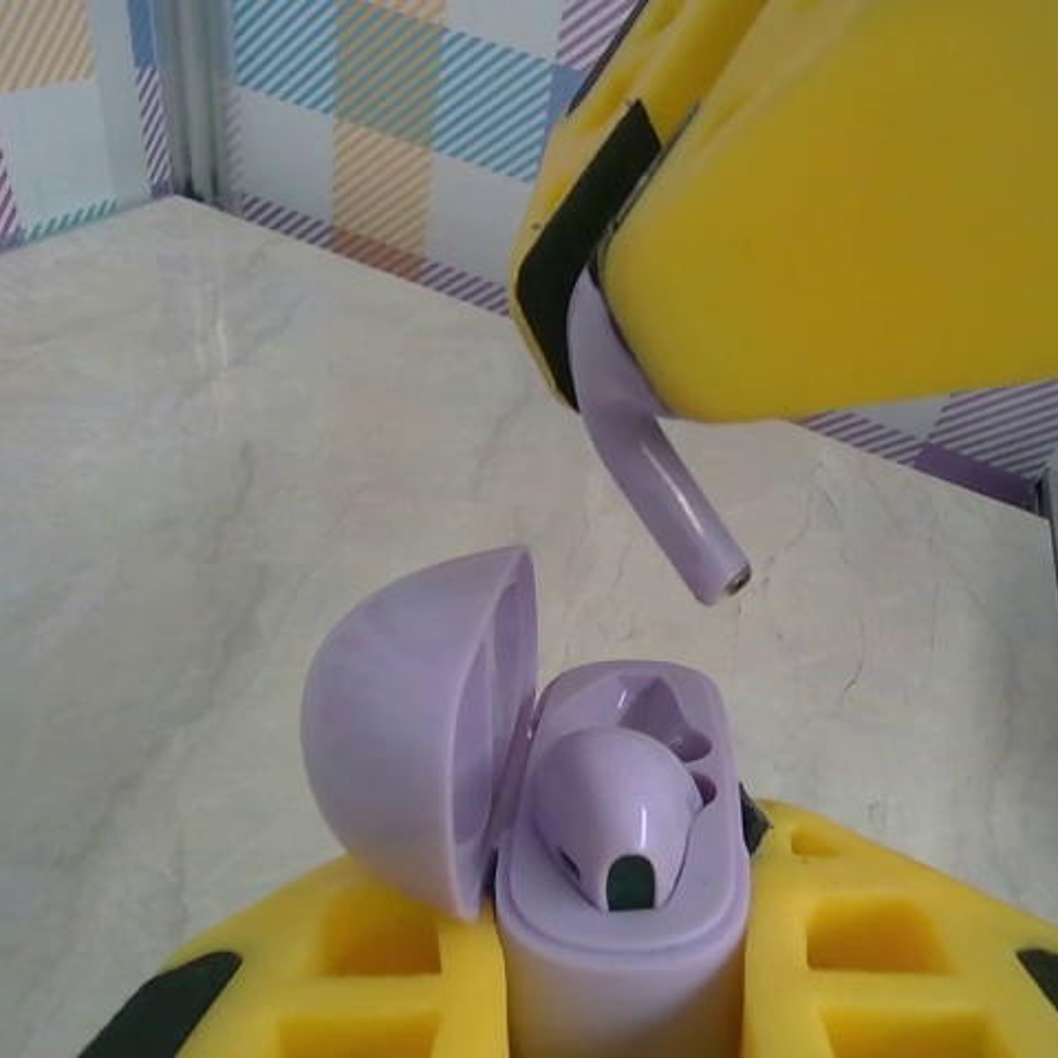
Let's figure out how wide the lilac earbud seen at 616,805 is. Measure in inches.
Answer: That'd be about 0.5 inches.
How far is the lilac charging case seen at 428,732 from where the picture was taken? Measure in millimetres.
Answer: It's roughly 61 millimetres from the lens.
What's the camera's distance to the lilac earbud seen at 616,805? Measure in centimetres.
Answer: Somewhere near 6.4 centimetres.
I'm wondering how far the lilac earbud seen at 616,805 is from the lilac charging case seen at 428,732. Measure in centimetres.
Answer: They're about 1.5 centimetres apart.
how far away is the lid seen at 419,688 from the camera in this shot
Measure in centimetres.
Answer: 6.3 centimetres.
